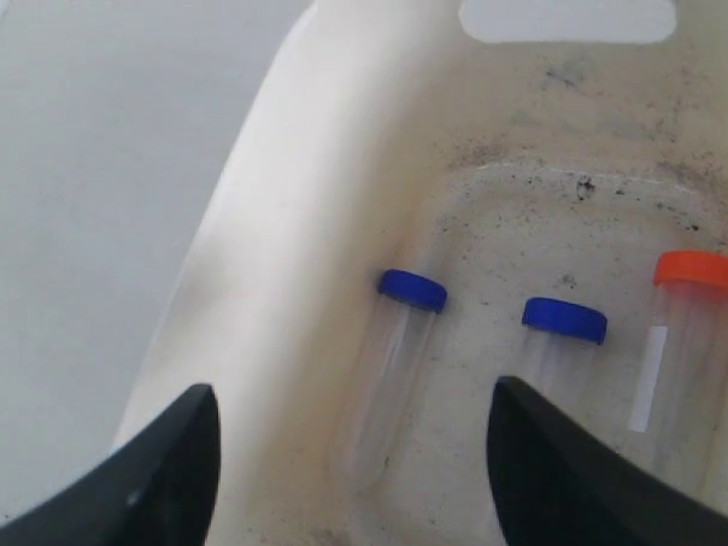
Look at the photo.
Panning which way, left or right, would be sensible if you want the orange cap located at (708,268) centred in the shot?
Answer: right
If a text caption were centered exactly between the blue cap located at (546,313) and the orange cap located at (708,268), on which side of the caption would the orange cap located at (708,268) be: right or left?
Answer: right
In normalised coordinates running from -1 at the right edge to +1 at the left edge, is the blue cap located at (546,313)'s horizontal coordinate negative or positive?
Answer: negative
